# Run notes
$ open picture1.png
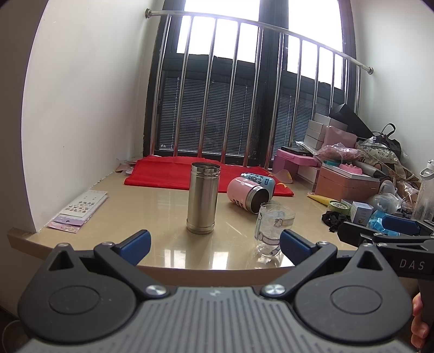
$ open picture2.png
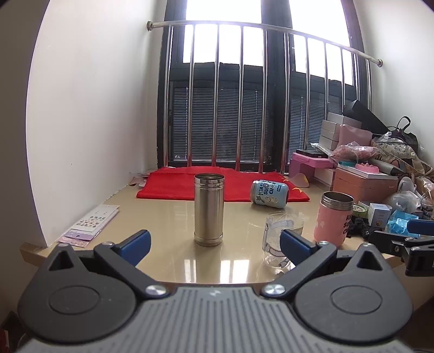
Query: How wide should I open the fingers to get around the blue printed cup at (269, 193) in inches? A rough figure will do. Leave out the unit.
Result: 3
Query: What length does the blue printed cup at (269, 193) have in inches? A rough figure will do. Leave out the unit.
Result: 5
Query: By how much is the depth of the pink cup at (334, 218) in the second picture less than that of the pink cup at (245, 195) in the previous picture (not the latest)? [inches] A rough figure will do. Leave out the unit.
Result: 7
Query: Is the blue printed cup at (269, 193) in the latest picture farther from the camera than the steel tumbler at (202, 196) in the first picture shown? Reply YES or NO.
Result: YES
